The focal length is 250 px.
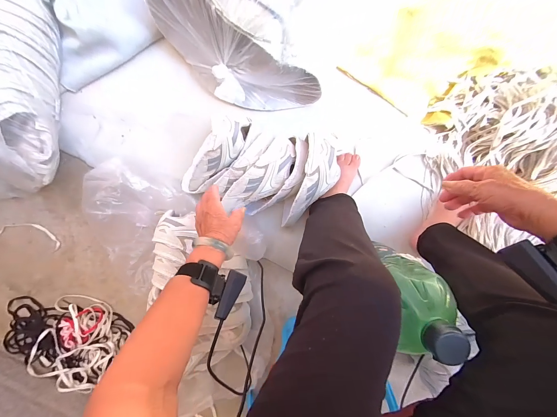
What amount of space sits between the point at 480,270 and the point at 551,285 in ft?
0.471

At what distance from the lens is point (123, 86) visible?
2.069 feet

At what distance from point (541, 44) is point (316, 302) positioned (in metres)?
1.173

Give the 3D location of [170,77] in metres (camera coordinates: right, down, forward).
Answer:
(-0.273, -0.331, 0.626)

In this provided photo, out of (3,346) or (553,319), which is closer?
(553,319)

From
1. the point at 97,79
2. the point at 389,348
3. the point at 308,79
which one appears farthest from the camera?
the point at 97,79

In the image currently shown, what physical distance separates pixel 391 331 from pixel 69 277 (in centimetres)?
80.9

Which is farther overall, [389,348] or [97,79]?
[97,79]

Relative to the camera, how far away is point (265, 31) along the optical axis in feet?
1.460

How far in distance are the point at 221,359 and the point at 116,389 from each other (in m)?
0.498

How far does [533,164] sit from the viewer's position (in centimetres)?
59.4

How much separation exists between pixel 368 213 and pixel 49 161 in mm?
772

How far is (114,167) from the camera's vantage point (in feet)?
1.822

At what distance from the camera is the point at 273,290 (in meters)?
0.698

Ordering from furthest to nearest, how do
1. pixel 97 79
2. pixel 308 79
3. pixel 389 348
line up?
pixel 97 79
pixel 308 79
pixel 389 348

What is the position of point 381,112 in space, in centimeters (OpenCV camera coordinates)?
(26.2, -24.3, 62.6)

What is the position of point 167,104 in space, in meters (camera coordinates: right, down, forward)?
(-0.279, -0.261, 0.621)

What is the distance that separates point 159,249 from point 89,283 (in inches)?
12.16

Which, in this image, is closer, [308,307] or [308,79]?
[308,307]

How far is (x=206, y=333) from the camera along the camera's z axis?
25.29 inches

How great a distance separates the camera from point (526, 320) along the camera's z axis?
1.051 feet

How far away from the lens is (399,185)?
0.657 meters

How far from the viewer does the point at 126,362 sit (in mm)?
240
